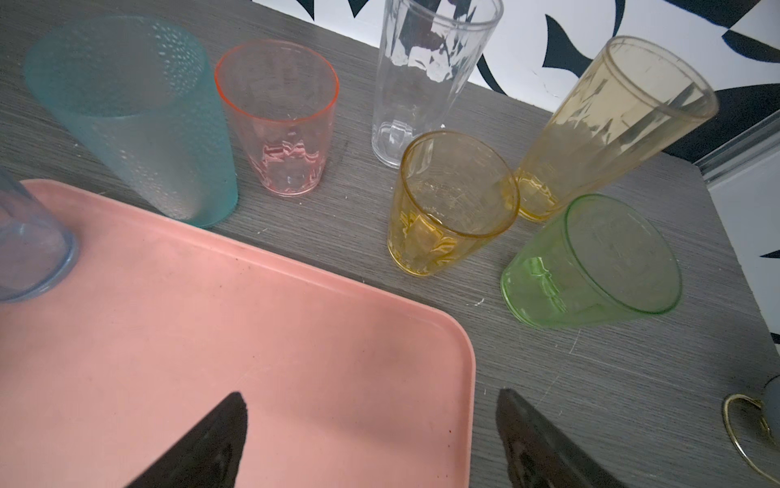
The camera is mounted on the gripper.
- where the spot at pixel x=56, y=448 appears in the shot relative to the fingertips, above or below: below
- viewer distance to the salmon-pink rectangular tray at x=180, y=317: 20 centimeters
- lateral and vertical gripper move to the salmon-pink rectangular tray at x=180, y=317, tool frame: left: 14 centimeters, down: 4 centimeters
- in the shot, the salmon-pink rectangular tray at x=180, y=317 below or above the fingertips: above
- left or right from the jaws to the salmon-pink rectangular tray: left
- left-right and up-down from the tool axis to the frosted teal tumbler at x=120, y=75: left: 16 centimeters, up: 10 centimeters
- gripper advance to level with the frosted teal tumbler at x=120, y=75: 14 centimeters
